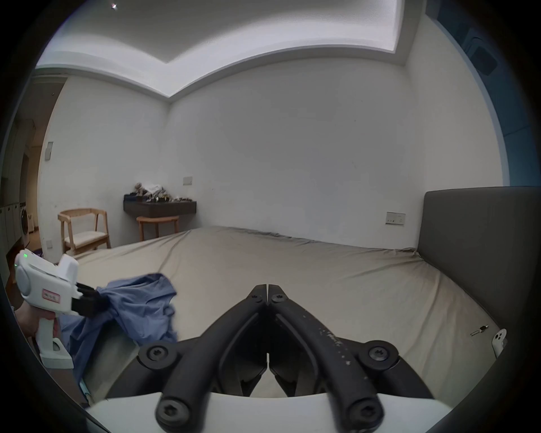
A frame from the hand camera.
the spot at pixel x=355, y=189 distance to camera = 113.7 cm
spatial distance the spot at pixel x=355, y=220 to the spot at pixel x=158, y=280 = 131.9 cm
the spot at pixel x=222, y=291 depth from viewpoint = 53.3 cm
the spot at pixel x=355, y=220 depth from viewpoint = 116.1 cm
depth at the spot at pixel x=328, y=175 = 120.3 cm
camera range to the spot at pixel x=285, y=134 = 129.3 cm
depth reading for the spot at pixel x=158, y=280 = 49.6 cm
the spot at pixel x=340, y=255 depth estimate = 96.5 cm
